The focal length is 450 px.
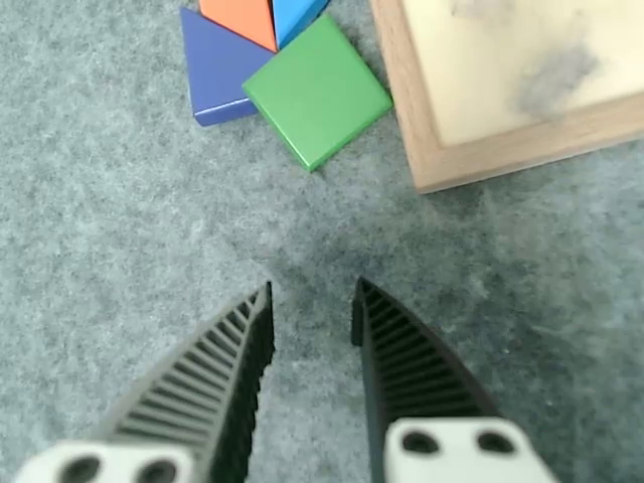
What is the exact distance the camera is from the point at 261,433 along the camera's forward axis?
0.145 m

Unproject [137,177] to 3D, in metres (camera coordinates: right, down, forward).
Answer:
(-0.068, -0.025, 0.168)

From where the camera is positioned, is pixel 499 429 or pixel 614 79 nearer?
pixel 499 429

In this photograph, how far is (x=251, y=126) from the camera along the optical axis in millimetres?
159

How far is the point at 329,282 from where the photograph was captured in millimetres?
145

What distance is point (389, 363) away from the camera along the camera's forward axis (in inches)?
3.78

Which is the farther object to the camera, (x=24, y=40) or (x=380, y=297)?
(x=24, y=40)

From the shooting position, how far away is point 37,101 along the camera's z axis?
0.186m

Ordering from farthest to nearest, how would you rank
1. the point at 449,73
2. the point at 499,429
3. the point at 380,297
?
the point at 449,73 → the point at 380,297 → the point at 499,429

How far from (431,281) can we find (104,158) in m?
0.129

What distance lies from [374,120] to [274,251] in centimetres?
5.3

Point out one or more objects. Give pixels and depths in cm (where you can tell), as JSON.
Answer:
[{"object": "green square", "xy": [317, 90], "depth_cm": 14.3}, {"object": "blue triangle", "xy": [297, 13]}]

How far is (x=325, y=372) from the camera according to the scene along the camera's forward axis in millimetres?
142

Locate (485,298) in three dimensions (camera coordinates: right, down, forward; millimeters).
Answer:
(48, 15, 134)

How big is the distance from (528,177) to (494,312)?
4.1 centimetres

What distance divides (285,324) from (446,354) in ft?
0.209

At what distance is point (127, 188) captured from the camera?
0.554 feet

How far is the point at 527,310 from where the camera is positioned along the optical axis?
13.0cm
